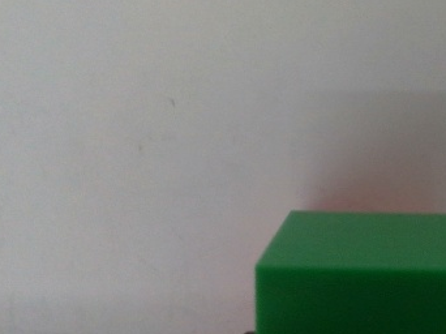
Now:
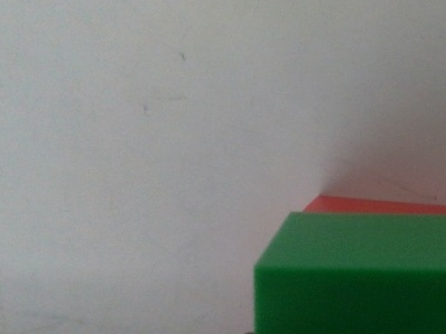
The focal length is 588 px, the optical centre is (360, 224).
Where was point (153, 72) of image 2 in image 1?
[147, 115]
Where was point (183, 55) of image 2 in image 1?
[173, 100]
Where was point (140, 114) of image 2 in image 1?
[136, 152]
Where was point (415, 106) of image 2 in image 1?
[379, 139]
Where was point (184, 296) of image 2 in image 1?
[178, 314]
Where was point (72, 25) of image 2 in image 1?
[75, 76]
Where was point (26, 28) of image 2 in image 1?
[34, 79]
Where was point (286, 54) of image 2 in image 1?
[264, 96]
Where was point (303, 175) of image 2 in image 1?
[281, 202]
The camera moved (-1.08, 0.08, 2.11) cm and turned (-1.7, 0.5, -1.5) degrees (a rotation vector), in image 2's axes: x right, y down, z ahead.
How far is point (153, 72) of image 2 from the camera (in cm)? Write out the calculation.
Same point in image 1: (147, 115)
Lens distortion: small
Corrected for the turn = (147, 115) rotated by (1.7, -0.5, 1.5) degrees = (143, 91)
Shift in y = 91 - 72 = 19 px
Pixels from centre = 91 - 224 = -133 px
Depth = (focal length * move down - pixels from centre * move ahead) / shift = (588 * 0.08 - (-133) * 2.11) / 19 = (47.04 - (-280.63)) / 19 = 327.67 / 19 = 17.2 cm
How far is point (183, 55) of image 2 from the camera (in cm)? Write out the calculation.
Same point in image 1: (173, 100)
Lens distortion: small
Corrected for the turn = (173, 100) rotated by (1.7, -0.5, 1.5) degrees = (170, 76)
Shift in y = 76 - 55 = 21 px
Pixels from centre = 76 - 224 = -148 px
Depth = (focal length * move down - pixels from centre * move ahead) / shift = (588 * 0.08 - (-148) * 2.11) / 21 = (47.04 - (-312.28)) / 21 = 359.32 / 21 = 17.1 cm
